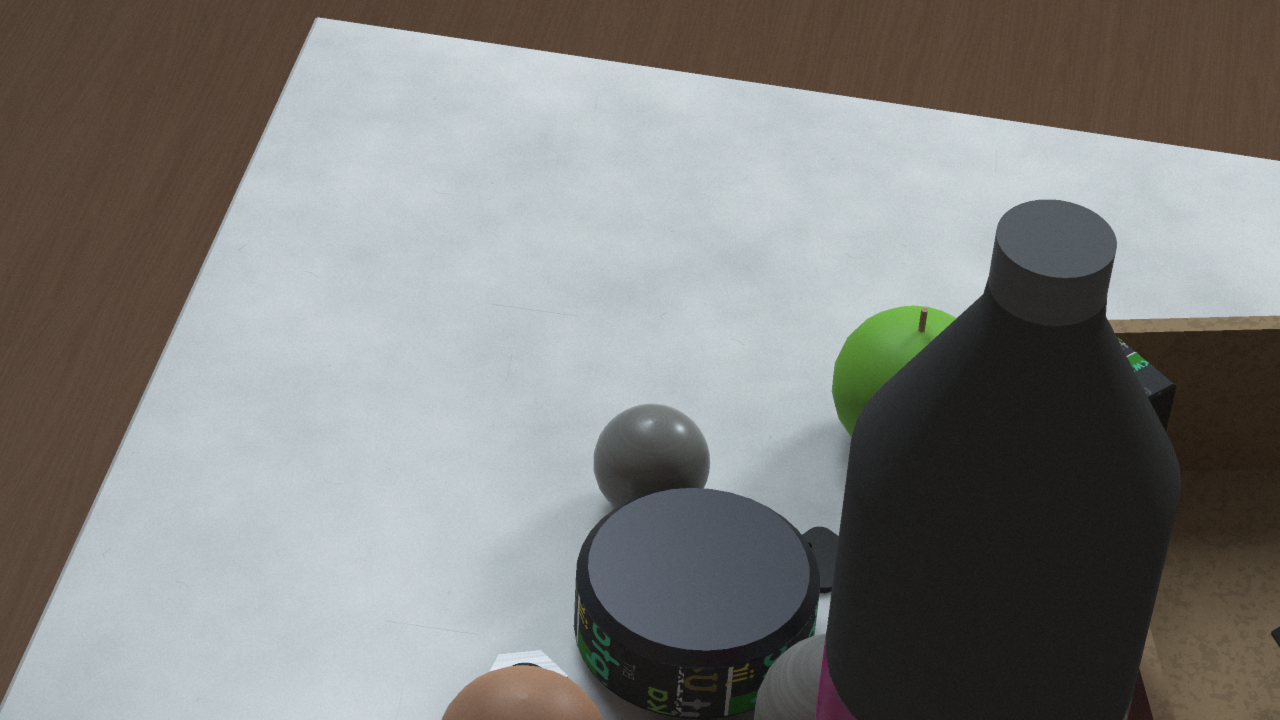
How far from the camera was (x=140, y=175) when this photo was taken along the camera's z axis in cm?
216.6

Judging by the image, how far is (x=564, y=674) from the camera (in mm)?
1011

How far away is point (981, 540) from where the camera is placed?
750 mm

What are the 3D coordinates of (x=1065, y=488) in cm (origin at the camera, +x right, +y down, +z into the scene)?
(10.8, 3.3, 74.6)

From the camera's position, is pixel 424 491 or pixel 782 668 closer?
pixel 782 668

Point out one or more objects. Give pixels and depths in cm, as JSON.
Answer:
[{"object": "bottle", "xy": [1005, 503], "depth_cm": 74.7}, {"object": "ball", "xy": [649, 453], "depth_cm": 105.6}]

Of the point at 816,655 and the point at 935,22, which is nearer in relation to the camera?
the point at 816,655

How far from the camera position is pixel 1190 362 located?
3.521ft

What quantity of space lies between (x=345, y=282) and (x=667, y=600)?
0.779 ft

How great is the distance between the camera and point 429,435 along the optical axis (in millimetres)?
1113

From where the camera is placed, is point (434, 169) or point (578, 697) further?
point (434, 169)

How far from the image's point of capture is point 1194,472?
1112 millimetres

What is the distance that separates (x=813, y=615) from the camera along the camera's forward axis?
1.016 meters

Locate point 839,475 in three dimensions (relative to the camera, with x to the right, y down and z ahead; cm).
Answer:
(7.5, 4.3, 110.7)

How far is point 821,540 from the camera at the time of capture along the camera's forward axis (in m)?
1.078

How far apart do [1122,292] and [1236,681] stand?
0.687 feet

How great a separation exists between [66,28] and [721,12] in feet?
1.687

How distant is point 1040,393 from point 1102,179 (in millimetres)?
521
